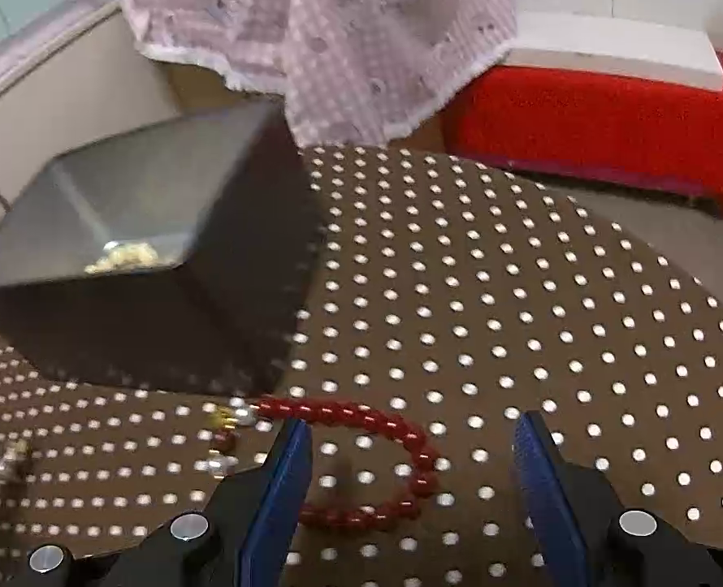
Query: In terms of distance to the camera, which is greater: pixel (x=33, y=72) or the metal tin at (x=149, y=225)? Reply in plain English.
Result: Pixel (x=33, y=72) is further.
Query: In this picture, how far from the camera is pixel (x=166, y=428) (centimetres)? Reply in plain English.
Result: It's roughly 18.1 cm from the lens.
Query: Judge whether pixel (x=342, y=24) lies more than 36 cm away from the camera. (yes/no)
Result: Yes.
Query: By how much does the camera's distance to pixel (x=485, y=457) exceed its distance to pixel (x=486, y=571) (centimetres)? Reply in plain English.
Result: Just about 2.4 cm.
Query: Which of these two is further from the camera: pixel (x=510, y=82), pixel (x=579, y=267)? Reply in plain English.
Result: It would be pixel (x=510, y=82).
